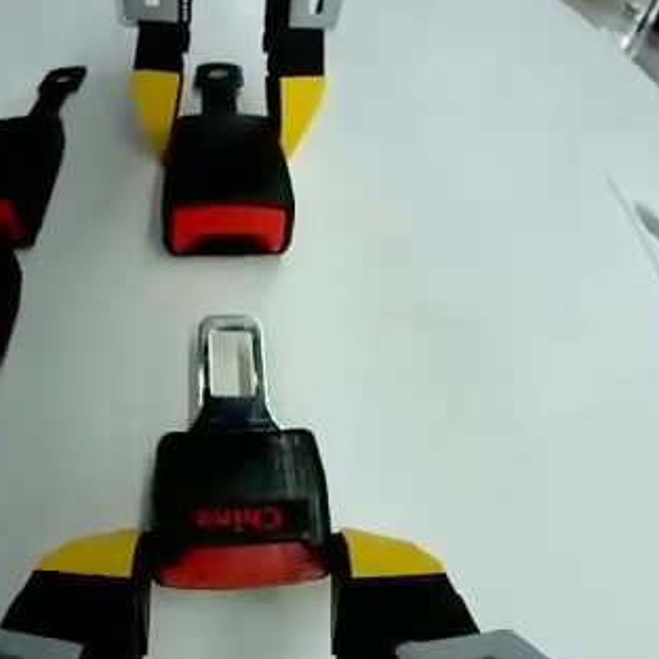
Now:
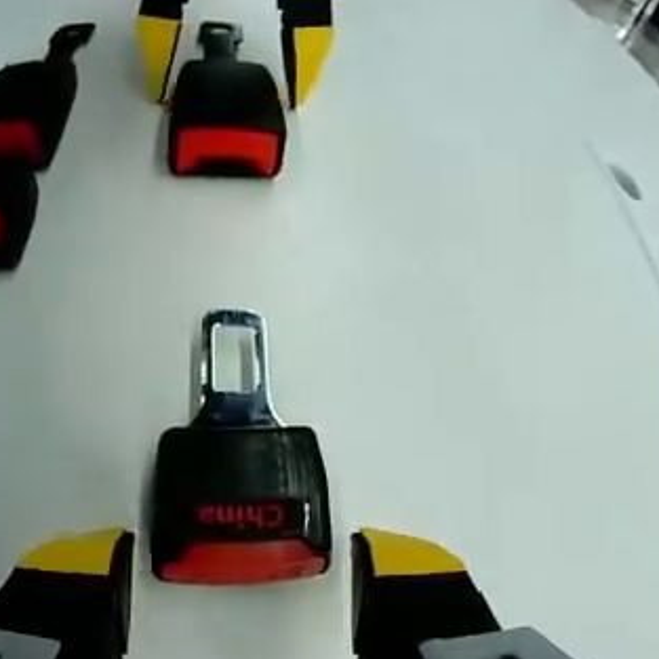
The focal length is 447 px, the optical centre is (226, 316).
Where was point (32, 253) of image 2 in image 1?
[18, 344]
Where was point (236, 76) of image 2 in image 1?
[238, 134]
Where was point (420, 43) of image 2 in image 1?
[433, 76]
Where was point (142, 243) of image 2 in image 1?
[136, 336]
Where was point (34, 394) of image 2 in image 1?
[27, 506]
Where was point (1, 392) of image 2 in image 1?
out of view
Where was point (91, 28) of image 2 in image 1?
[82, 73]
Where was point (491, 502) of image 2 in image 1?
[506, 596]
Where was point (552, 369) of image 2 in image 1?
[576, 447]
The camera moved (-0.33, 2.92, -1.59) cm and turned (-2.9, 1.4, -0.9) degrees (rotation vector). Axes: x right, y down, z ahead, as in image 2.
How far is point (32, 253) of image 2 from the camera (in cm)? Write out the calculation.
Same point in image 1: (18, 344)
Lens distortion: too large to triangulate
Depth ≈ 17.6 cm
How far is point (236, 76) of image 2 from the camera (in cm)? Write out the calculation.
Same point in image 1: (238, 134)
Lens distortion: too large to triangulate
Depth ≈ 19.8 cm
